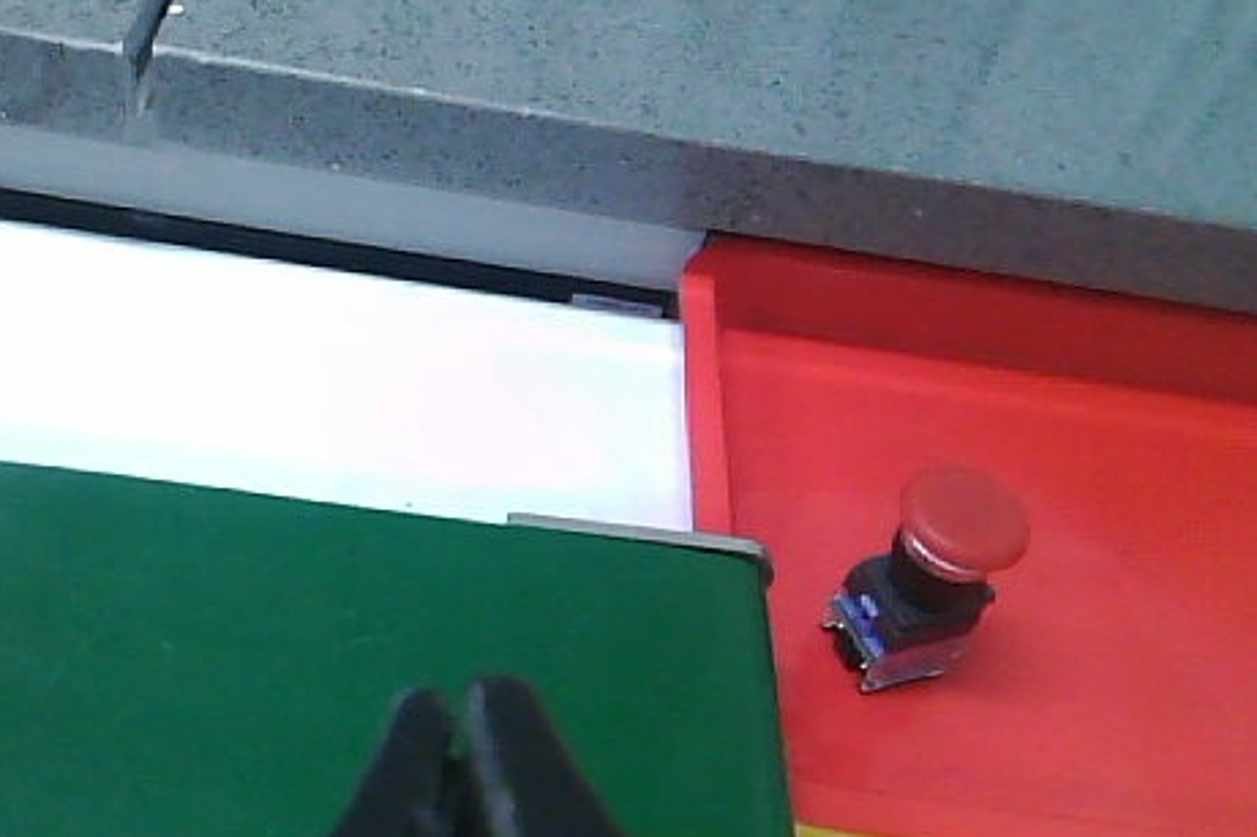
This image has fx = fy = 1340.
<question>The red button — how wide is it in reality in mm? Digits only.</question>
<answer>35</answer>
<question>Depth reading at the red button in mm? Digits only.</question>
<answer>398</answer>
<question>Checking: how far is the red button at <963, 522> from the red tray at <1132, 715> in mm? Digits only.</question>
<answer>114</answer>
